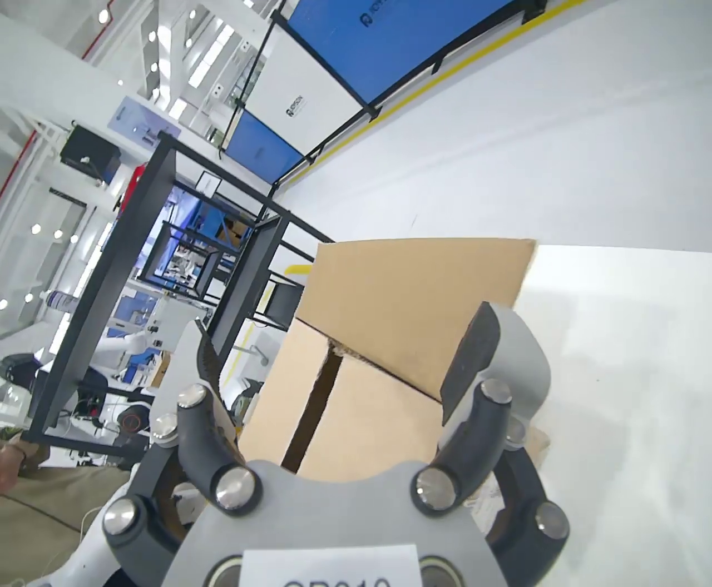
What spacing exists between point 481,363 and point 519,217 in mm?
1210

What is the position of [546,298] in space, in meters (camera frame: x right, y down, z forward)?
(0.226, 0.003, 0.293)

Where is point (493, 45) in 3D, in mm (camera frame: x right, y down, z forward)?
(973, -1646, 1593)

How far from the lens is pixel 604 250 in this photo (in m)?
0.26

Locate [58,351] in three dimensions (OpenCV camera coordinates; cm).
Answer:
(-60.0, 11.5, 53.5)

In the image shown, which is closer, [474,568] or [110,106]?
[474,568]

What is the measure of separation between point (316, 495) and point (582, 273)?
0.34 metres

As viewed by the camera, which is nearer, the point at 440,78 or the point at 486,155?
the point at 486,155

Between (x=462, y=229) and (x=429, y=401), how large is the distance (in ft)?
4.07

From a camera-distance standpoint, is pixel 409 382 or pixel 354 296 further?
pixel 354 296

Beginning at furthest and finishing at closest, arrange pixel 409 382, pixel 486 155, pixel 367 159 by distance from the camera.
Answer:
1. pixel 367 159
2. pixel 486 155
3. pixel 409 382

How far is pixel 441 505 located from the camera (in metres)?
0.05

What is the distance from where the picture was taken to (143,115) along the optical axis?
2.63 meters

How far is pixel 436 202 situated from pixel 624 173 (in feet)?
2.62

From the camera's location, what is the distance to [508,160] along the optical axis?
3.874 feet

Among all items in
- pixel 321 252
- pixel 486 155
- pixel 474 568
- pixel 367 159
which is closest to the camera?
pixel 474 568

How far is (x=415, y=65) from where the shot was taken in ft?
6.81

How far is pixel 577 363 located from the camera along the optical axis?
25.0 cm

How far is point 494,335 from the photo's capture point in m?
0.08

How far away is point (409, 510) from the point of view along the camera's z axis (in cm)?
5.5

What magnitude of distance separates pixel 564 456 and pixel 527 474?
24.0 cm

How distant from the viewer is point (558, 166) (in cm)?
97.9

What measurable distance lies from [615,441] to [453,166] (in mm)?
1557
